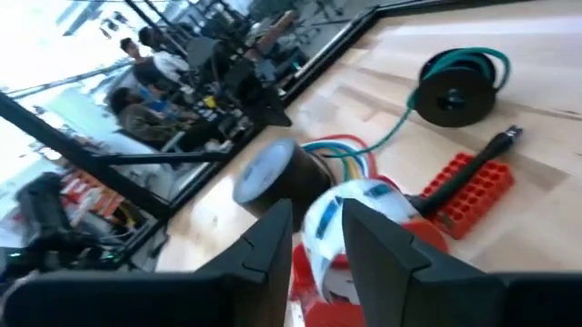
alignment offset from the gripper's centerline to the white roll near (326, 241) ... Right: 12 mm, down: 51 mm.
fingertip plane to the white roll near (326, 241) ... 53 mm.
